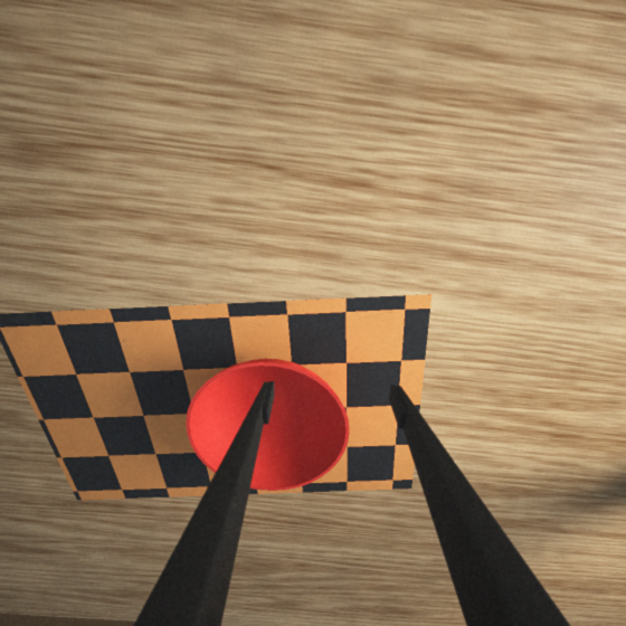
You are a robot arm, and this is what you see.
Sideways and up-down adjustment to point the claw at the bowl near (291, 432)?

Slide 3.3 cm to the left and 13.8 cm down.

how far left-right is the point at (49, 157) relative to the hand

20.5 cm to the left, approximately.

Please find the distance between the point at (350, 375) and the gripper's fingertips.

Looks like 14.5 cm.

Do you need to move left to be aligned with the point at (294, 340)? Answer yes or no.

Yes

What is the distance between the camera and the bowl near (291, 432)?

Its depth is about 30.2 cm.

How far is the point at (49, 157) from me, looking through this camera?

Its depth is about 21.7 cm.

